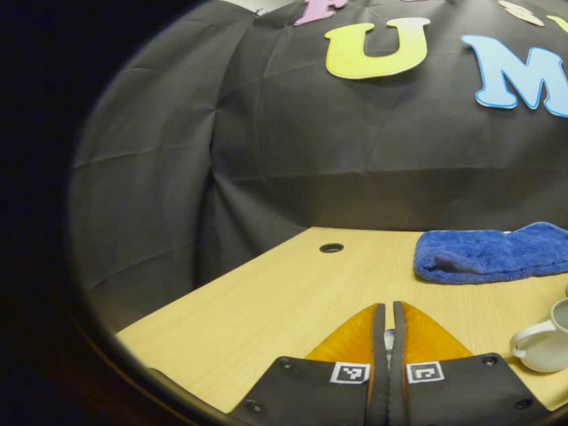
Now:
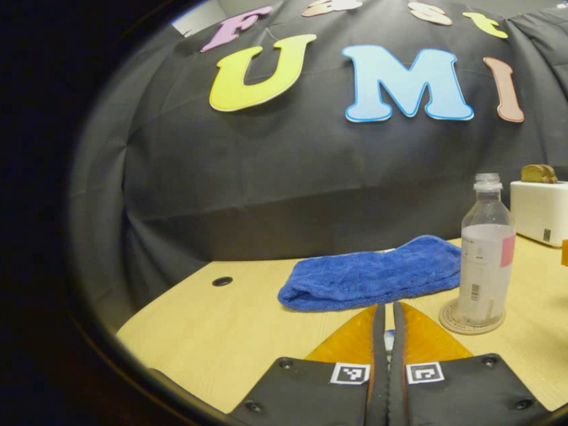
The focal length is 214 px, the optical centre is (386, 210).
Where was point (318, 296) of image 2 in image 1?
[461, 268]
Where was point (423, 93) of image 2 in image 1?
[541, 89]
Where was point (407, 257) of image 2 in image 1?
[531, 239]
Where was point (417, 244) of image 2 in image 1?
[535, 229]
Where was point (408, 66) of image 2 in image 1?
[524, 61]
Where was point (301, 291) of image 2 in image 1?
[443, 262]
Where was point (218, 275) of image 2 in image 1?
[325, 241]
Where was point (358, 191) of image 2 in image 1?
[486, 172]
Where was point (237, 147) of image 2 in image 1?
[361, 115]
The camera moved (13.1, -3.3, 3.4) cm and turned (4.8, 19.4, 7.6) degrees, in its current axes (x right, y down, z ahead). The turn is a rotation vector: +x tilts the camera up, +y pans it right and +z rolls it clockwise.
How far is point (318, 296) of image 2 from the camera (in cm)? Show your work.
In image 1: (461, 268)
Lens distortion: too large to triangulate
Depth by eye ≈ 30.8 cm
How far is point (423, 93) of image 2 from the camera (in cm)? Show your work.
In image 1: (541, 89)
Lens distortion: too large to triangulate
Depth by eye ≈ 53.0 cm
